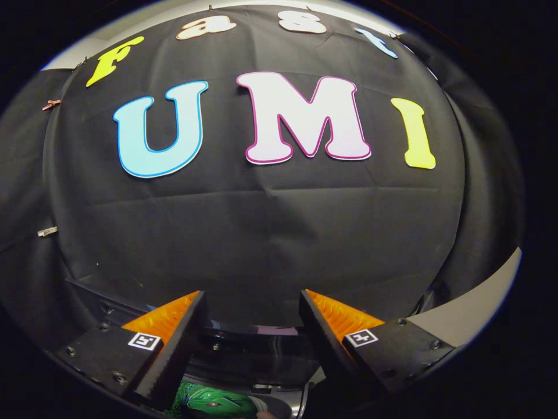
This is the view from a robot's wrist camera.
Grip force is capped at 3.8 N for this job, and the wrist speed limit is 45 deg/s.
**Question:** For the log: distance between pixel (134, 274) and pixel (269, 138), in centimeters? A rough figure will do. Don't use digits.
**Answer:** sixty-six centimetres

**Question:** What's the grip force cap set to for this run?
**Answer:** 3.8 N

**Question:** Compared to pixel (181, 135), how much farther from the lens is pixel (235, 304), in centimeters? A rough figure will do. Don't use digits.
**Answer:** eleven centimetres

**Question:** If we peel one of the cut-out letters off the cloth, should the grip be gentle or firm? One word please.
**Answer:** Gentle

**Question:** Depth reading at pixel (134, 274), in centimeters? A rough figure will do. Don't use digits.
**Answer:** forty-eight centimetres

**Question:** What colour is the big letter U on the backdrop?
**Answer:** The big U is light blue with a darker blue edge.

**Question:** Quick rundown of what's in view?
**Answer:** A black cloth backdrop with colourful cut-out letters, two gripper fingers with square markers, and a shiny green item at the bottom.

